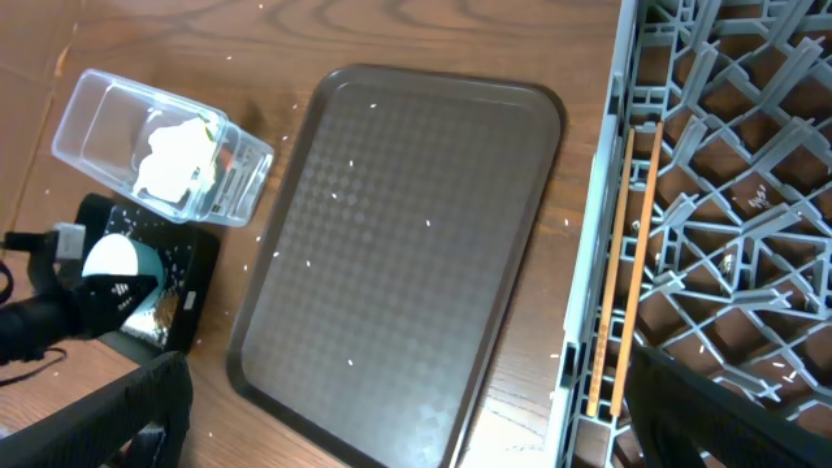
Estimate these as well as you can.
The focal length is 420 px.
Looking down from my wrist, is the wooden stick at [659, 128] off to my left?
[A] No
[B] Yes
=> [A]
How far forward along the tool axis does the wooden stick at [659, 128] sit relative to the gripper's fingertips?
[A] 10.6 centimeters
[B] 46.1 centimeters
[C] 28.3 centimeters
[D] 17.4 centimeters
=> [C]
